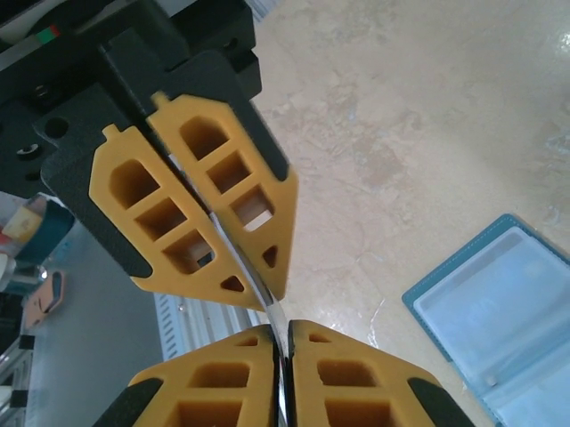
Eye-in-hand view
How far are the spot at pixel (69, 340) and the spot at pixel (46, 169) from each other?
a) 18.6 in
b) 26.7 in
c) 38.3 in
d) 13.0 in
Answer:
b
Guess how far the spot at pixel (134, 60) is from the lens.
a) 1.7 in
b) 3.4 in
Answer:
b
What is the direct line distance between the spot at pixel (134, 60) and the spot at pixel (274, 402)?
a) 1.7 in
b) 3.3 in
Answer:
b
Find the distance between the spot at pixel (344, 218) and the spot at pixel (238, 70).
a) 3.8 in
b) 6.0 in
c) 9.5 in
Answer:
c
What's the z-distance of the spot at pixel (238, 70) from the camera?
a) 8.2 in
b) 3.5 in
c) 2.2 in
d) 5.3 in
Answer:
d
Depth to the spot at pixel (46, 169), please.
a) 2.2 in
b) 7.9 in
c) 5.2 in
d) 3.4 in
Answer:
d
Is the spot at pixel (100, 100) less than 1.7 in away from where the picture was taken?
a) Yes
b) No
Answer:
b
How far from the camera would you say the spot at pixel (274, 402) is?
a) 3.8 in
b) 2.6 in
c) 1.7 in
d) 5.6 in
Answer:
b
